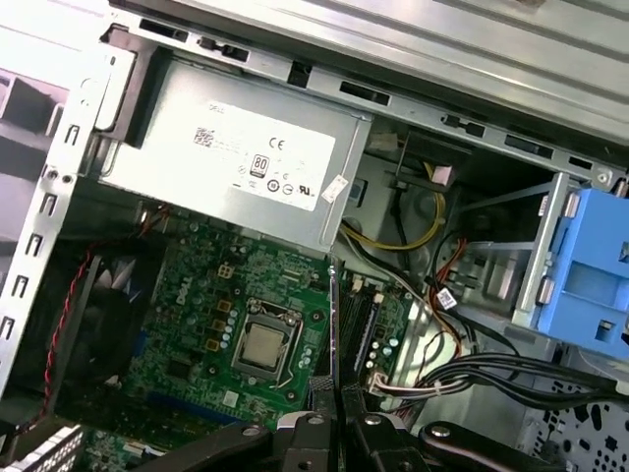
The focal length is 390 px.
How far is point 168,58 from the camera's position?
213 mm

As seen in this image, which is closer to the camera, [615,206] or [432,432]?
[432,432]

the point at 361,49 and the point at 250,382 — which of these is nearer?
the point at 361,49

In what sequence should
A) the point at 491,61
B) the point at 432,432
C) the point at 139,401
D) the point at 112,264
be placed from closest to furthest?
1. the point at 432,432
2. the point at 491,61
3. the point at 112,264
4. the point at 139,401

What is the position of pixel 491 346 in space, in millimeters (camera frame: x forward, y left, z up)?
(303, -140, -83)

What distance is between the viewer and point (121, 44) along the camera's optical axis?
204 mm

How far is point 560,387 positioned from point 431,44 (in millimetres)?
325

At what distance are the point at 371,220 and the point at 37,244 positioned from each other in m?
0.258

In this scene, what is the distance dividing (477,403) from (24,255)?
1.238 ft

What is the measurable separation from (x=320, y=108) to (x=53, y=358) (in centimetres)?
19.6

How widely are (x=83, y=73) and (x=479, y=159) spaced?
229mm

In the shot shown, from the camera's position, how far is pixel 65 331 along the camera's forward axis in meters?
0.207

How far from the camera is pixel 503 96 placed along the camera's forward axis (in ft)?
0.645

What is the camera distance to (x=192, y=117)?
0.703 feet

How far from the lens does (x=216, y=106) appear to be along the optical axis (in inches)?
8.43

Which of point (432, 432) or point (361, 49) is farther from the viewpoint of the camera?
point (361, 49)

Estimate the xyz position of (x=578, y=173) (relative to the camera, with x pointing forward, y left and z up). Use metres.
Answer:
(0.206, -0.142, 0.035)

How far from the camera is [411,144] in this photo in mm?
216

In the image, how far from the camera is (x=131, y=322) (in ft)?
0.960

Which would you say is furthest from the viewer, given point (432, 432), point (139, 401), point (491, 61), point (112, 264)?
point (139, 401)

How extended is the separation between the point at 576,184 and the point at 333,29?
155 millimetres

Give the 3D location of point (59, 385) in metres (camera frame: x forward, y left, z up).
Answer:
(0.210, 0.138, -0.080)

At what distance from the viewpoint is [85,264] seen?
0.703 feet
